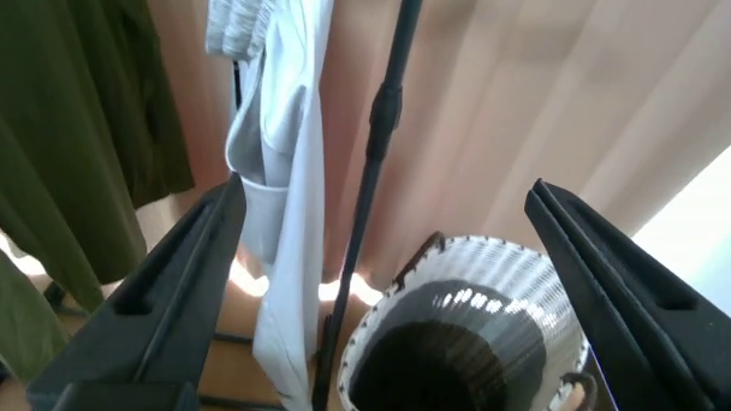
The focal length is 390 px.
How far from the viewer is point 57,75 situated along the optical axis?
49.4 centimetres

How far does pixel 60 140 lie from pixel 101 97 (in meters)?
0.10

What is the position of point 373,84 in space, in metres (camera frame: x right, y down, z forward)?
(0.014, -0.229, 0.743)

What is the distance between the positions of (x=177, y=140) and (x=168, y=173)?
0.08 meters

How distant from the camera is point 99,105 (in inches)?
23.00

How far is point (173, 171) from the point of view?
2.642 feet

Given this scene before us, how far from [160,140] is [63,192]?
8.20 inches

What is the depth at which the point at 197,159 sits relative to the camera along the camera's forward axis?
87.6 centimetres

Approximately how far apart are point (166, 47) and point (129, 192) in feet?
0.91

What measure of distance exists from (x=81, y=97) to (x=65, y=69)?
4.6 cm

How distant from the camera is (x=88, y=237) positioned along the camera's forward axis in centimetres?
64.4

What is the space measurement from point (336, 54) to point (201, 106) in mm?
295

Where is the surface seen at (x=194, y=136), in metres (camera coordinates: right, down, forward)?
(-0.367, -0.148, 0.832)

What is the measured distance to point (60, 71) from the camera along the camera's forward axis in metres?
0.50

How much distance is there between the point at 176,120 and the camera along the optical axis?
0.75 meters

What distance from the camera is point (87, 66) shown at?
547mm

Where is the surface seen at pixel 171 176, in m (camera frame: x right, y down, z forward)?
(-0.405, -0.061, 0.806)

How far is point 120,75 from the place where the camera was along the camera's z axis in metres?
0.60
